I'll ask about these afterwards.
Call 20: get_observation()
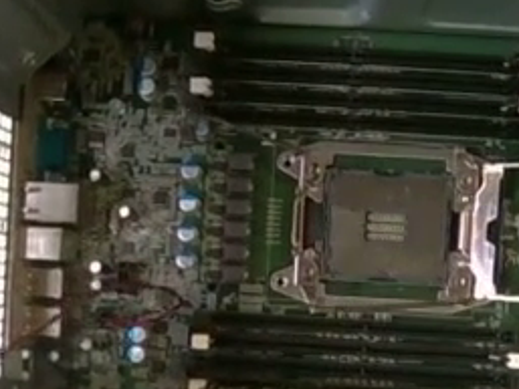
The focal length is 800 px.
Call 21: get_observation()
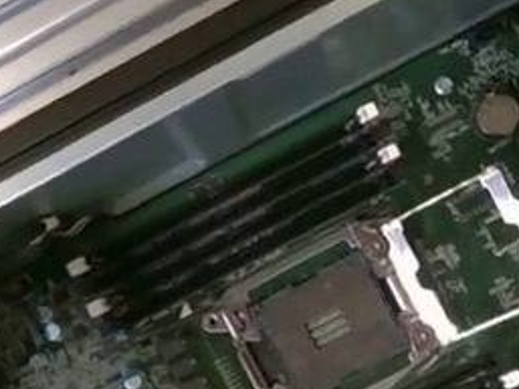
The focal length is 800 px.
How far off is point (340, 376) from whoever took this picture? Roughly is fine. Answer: Somewhere near 36 centimetres.
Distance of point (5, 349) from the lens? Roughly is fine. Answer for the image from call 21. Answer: 37 centimetres from the camera.
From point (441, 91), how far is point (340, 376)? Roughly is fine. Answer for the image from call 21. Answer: It's about 14 centimetres.
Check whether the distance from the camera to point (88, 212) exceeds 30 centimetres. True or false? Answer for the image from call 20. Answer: true
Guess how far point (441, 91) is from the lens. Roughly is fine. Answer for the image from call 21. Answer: The depth is 38 centimetres.
